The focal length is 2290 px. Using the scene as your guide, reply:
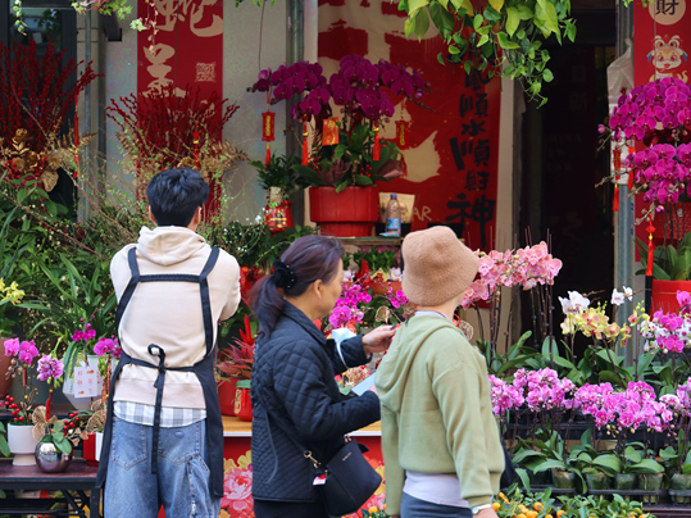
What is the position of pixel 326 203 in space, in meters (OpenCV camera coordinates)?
(-0.11, -0.32, 12.95)

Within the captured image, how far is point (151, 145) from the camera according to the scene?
1283cm

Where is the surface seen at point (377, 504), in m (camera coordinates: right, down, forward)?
(0.13, 0.98, 9.15)

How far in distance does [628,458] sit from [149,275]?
2.49 meters

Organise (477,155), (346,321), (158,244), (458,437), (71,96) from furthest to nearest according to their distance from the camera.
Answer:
1. (477,155)
2. (71,96)
3. (346,321)
4. (158,244)
5. (458,437)

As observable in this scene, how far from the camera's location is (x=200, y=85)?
13.6 meters

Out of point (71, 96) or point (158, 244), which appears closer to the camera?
point (158, 244)

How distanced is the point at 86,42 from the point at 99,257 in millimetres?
3001

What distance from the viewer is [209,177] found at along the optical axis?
12.8 metres

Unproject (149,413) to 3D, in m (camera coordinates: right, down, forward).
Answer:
(-0.63, 0.49, 7.31)

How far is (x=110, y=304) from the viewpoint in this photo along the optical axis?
9.55 metres

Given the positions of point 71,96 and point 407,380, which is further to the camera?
point 71,96

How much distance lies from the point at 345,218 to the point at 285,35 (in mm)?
1360

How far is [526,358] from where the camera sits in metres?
9.53

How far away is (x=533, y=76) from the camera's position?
33.3 feet

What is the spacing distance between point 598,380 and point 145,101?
4.45 meters

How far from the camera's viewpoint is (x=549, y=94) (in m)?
18.2

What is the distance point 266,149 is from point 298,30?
0.73 m

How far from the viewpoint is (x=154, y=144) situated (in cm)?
1288

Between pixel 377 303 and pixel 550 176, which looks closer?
pixel 377 303

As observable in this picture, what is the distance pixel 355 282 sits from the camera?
34.6 ft

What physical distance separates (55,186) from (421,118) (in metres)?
4.10

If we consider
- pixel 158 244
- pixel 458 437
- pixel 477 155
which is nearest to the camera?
pixel 458 437
